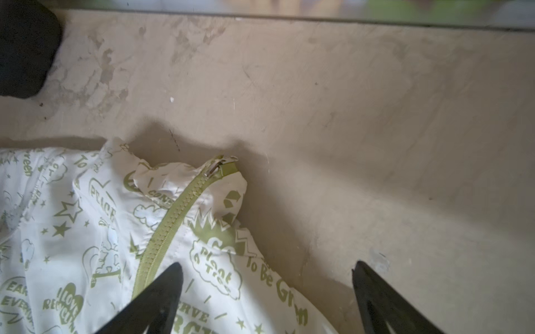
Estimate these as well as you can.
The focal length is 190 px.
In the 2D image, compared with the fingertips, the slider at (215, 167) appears higher.
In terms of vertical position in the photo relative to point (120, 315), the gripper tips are further up.
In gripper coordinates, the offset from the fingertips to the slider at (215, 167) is 4.4 centimeters left, 1.7 centimeters up and 7.6 centimeters forward.
